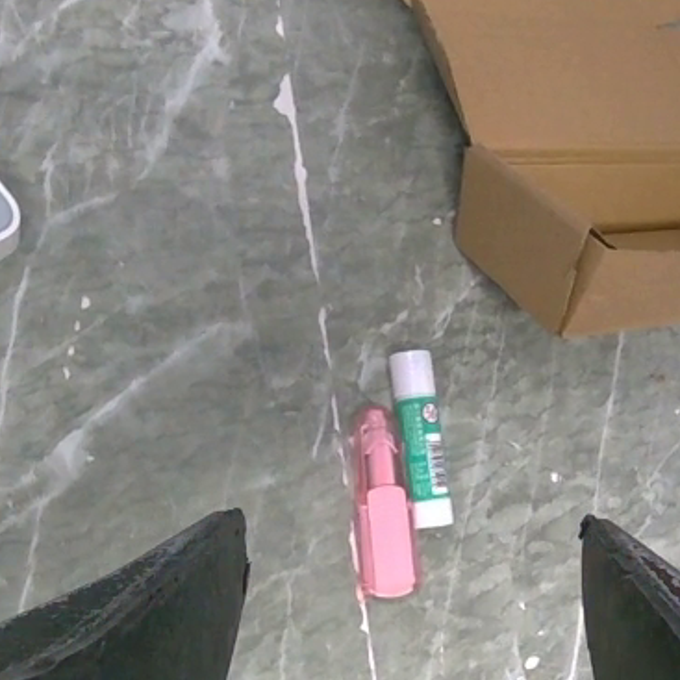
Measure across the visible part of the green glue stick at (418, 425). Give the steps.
Physical size ≈ 8.2 cm
Endpoints: (408, 351), (433, 527)
Apparent size = √((433 − 408)² + (527 − 351)²) = 178 px
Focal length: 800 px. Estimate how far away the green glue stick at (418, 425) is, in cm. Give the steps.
Depth = focal length × physical size / apparent size = 800 × 8.2 / 178 = 36.9 cm
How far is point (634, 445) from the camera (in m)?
0.45
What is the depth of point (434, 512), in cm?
36.5
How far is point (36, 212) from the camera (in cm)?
31.8
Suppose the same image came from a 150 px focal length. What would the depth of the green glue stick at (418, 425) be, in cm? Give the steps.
Depth = focal length × physical size / apparent size = 150 × 8.2 / 178 = 6.9 cm
